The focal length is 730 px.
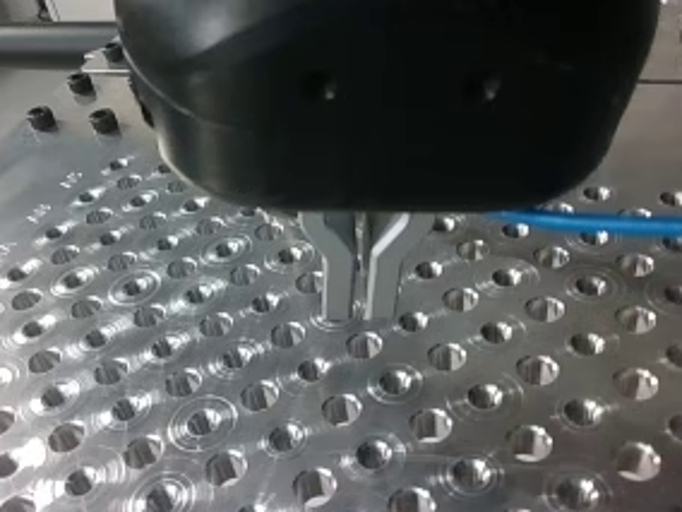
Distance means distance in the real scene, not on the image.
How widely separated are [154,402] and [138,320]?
0.031 metres

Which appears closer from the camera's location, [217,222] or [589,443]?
[589,443]

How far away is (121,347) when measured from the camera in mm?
188

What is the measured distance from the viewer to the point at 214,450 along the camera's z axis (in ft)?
0.521

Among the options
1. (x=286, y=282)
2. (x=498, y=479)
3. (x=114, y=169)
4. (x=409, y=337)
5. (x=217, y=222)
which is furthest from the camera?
(x=114, y=169)

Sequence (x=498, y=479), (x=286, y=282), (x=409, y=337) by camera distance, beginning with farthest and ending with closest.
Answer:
(x=286, y=282), (x=409, y=337), (x=498, y=479)

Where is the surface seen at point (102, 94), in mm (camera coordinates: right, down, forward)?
(-102, -69, 308)

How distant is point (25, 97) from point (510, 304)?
2.080 metres

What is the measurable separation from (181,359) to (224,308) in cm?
1.9

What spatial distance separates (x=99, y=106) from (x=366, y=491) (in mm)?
214

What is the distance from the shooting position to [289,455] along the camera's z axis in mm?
156

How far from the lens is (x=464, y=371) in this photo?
169mm

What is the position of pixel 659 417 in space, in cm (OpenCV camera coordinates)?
(6.6, 3.3, 15.4)

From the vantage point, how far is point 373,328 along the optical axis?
0.599 ft

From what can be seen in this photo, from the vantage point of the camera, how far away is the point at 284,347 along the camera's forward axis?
18.1cm

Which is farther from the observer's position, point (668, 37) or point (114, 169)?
point (668, 37)

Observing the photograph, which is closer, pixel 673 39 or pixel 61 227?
pixel 61 227

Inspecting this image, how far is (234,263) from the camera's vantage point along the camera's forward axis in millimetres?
209

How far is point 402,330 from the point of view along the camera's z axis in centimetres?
18.1

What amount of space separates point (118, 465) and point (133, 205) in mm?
104

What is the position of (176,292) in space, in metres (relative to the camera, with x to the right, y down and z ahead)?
(-0.046, 0.010, 0.202)

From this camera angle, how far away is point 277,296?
196mm

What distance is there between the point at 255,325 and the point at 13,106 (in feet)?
6.633
